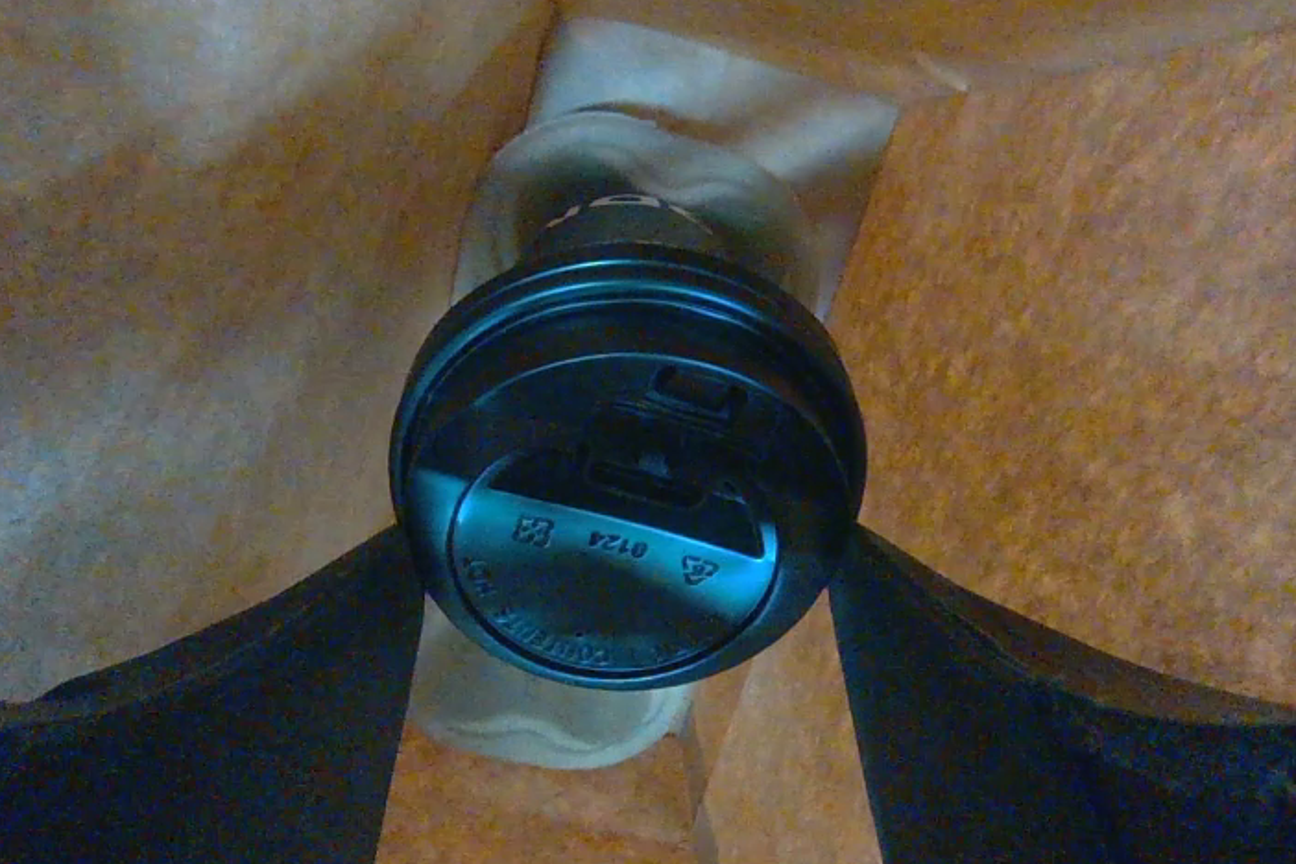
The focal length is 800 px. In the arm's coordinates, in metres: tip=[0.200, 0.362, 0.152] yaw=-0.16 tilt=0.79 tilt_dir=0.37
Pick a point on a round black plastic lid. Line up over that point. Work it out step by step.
Round black plastic lid: pixel (624, 458)
Spot straight below the gripper: (627, 537)
Offset right in the picture ≈ -0.014 m
Offset up in the picture ≈ 0.029 m
Picture right, in the arm's axes = (cos(yaw), sin(yaw)) = (cos(-0.16), sin(-0.16)) = (0.987, -0.159)
Picture up, in the arm's axes = (-sin(yaw), cos(yaw)) = (0.159, 0.987)
Move = offset right * picture right + offset up * picture up = -0.014 * (0.987, -0.159) + 0.029 * (0.159, 0.987) = (-0.009, 0.031) m
Target = tip + move = (0.200, 0.362) + (-0.009, 0.031) = (0.191, 0.393) m
Distance to move = sqrt((-0.009)^2 + 0.031^2) = 0.032 m
Already lined up (within 0.02 m)? 0.032 >= 0.02, so no
